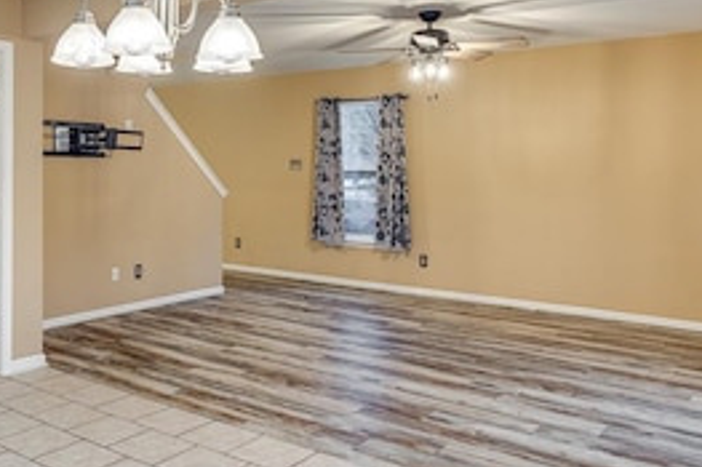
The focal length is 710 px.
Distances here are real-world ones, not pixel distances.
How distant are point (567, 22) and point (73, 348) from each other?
4711 millimetres

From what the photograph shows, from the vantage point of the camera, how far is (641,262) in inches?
285

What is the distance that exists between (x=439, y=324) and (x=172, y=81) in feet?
16.3

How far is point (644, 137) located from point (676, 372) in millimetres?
2344

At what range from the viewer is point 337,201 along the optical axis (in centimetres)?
856

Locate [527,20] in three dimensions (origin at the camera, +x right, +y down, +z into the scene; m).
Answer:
(1.31, -1.70, 5.92)

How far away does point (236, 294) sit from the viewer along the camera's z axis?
781 cm

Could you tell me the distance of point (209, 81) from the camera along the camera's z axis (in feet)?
30.3

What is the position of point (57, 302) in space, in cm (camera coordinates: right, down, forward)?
(-261, 62, 598)

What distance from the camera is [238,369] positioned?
5.07 metres

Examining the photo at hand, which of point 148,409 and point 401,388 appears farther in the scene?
point 401,388

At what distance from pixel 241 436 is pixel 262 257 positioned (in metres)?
5.53

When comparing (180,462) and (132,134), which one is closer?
(180,462)

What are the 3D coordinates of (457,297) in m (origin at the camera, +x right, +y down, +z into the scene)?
(1.02, 0.64, 8.08)

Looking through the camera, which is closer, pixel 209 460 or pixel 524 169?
pixel 209 460

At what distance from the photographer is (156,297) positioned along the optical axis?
23.1ft

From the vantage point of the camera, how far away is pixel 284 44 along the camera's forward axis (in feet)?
21.6

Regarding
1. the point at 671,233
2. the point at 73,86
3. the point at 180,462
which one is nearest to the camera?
the point at 180,462

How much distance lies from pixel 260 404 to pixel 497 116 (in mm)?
4477

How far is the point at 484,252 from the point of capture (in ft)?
26.0

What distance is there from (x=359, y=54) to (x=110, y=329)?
371 cm

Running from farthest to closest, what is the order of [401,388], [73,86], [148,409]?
1. [73,86]
2. [401,388]
3. [148,409]

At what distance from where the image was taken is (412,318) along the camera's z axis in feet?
23.0
